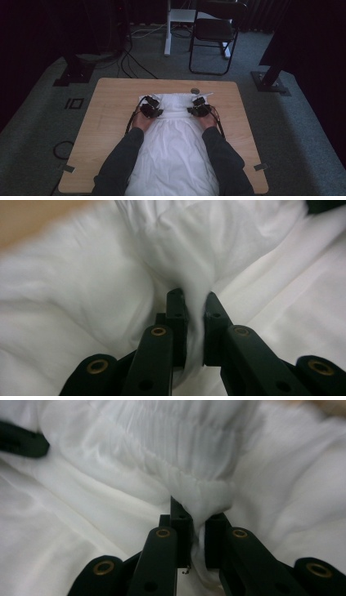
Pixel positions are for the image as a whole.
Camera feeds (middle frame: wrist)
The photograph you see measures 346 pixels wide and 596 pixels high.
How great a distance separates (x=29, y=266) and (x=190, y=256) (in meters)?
0.13

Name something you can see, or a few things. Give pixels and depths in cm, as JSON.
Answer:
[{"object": "white cloth", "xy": [195, 287], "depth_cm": 10.1}]

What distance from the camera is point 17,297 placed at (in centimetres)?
13.1

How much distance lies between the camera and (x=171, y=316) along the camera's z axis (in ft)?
0.27

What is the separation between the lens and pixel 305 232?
161mm

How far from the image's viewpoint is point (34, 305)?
0.13 meters

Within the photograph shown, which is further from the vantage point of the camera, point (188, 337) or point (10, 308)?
point (10, 308)

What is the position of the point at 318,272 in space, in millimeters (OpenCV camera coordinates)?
(126, -22, 152)

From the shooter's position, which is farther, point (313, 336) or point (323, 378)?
point (313, 336)

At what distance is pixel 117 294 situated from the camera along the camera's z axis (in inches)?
5.46

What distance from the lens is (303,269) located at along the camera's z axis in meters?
0.15

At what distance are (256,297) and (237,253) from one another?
39 millimetres

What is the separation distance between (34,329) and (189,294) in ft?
0.38

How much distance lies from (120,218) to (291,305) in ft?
0.56

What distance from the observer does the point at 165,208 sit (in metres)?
0.15

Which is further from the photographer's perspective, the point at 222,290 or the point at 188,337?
the point at 222,290

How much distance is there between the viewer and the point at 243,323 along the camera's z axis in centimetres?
13.6

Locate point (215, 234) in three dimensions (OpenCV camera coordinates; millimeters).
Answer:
(34, -52, 142)
